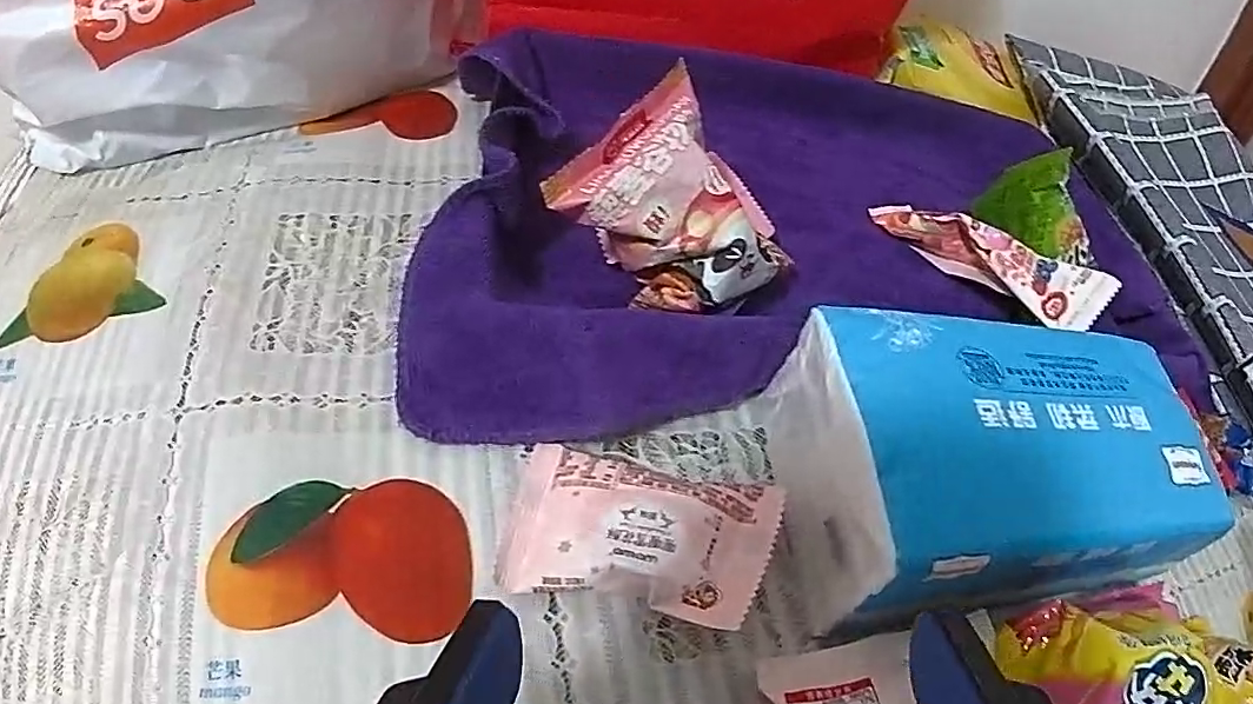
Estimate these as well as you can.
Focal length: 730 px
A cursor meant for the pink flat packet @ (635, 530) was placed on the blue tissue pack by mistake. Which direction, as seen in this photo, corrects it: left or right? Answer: left
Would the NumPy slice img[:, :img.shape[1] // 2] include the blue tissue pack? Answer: no
